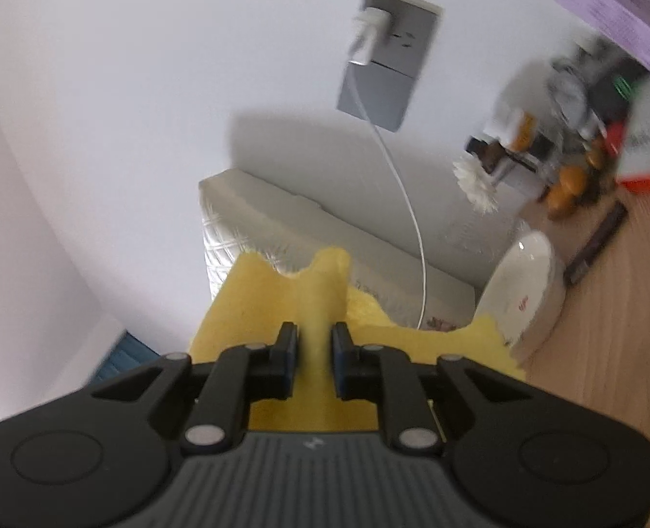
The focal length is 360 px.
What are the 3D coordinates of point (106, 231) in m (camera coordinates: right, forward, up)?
(-0.851, 1.226, 0.123)

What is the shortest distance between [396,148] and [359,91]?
9.5 cm

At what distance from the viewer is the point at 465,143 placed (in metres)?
0.42

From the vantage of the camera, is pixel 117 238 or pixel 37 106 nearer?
pixel 37 106

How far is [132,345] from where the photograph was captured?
8.257 ft

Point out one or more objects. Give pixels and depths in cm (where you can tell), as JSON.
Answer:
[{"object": "white charger cable", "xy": [410, 204]}, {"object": "yellow cloth", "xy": [291, 302], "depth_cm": 14.0}, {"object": "wall socket", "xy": [382, 64], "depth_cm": 39.0}, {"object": "white bowl", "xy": [524, 287], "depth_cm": 31.6}]

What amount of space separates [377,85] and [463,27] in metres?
0.14

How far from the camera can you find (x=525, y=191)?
0.39 metres

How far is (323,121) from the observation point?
498 millimetres

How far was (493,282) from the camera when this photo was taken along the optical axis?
0.37 meters

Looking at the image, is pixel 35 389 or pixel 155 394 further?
pixel 35 389

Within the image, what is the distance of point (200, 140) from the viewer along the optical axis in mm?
641

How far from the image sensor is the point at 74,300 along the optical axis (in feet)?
6.77

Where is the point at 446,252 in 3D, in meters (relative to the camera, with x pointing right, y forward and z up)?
(0.198, 0.567, 0.018)

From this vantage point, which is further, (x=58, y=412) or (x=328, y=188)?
(x=328, y=188)

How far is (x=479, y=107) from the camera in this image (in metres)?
0.38

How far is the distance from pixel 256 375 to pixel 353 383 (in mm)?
25

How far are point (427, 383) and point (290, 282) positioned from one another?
0.08 m
